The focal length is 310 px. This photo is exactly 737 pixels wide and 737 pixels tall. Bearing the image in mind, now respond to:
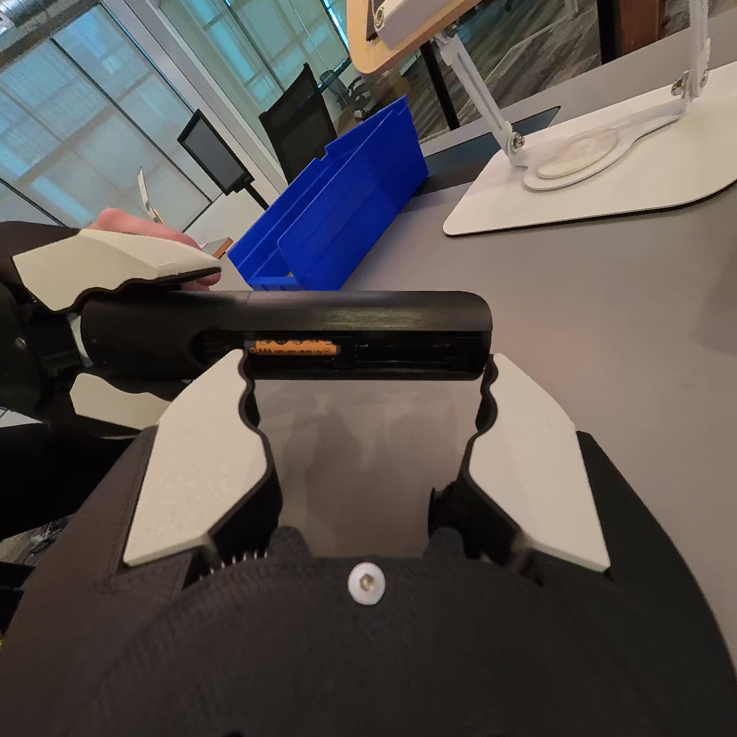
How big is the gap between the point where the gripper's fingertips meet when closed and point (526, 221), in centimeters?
22.8

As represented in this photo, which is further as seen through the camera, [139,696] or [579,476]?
[579,476]

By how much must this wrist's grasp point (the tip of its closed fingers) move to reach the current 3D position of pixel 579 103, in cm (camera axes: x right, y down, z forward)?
(23.8, -29.1, 20.5)

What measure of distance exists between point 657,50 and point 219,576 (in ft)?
1.829

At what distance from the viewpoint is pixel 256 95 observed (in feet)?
14.254

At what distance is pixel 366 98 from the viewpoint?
4709mm

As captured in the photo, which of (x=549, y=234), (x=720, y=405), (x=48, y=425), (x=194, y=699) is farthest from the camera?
(x=48, y=425)

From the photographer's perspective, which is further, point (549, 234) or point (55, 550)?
point (549, 234)

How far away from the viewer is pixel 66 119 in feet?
11.492

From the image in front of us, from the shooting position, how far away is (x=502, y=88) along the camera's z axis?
2662mm

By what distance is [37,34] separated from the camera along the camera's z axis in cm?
315.8

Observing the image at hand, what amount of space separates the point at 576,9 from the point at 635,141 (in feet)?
13.778

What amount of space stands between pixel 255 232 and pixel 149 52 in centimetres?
542.0

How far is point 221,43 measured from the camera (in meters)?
3.990

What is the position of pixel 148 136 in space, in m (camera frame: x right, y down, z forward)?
(-2.816, -2.973, 3.955)

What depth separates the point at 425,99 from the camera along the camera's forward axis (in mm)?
3900

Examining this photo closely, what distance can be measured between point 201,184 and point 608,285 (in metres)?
5.533

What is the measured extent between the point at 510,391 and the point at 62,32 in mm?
5915

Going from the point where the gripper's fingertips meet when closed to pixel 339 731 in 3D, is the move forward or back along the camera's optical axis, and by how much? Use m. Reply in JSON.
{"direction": "back", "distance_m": 0.107}

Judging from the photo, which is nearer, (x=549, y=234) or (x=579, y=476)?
(x=579, y=476)

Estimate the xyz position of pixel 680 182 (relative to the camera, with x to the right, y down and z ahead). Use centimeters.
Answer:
(21.1, -12.6, 20.9)

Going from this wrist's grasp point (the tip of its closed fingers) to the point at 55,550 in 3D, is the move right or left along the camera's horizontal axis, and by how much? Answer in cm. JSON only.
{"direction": "left", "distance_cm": 5.7}

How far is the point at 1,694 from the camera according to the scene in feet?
0.135

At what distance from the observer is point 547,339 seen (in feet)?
0.662

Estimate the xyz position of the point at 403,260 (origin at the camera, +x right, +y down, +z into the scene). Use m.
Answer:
(0.042, -0.131, 0.373)

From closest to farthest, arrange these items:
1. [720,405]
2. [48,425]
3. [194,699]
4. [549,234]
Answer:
[194,699], [720,405], [549,234], [48,425]

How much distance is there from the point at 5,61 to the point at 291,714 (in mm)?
5698
